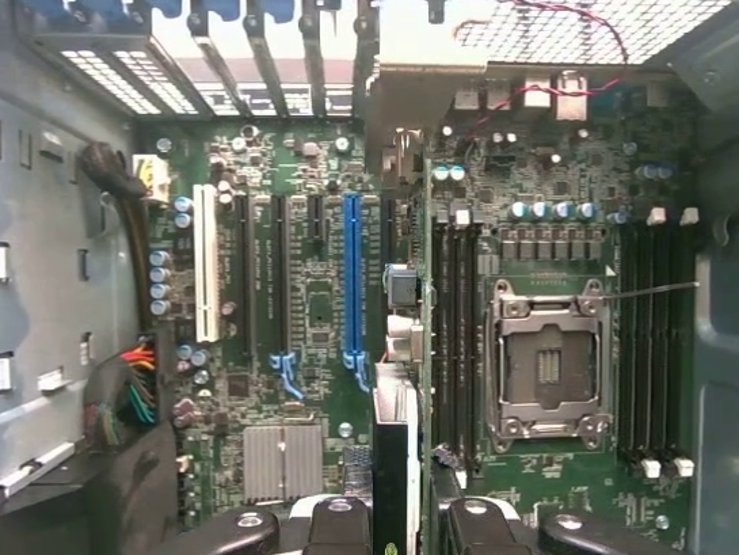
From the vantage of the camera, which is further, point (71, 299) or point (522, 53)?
point (522, 53)

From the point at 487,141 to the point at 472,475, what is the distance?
0.196 meters

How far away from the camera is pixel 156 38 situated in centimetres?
20.3

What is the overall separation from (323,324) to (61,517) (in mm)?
161

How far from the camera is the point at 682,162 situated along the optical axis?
0.319 meters

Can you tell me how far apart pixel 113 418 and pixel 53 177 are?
107 mm

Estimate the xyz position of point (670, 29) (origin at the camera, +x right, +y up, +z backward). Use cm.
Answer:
(13.3, 11.0, -23.8)

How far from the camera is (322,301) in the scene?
0.309 m

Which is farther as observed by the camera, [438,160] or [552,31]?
[438,160]

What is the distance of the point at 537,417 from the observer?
1.018 feet

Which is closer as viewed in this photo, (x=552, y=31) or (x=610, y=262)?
(x=552, y=31)

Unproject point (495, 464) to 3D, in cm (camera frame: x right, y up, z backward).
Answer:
(7.6, -11.2, -31.4)

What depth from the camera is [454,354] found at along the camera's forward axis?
309 millimetres

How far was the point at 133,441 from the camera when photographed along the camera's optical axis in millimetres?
238

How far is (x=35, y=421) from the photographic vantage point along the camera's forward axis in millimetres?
201

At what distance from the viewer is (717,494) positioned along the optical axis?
0.981 feet

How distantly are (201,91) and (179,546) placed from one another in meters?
0.224

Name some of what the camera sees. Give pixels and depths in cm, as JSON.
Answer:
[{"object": "gpu", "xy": [393, 495], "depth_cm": 11.9}]
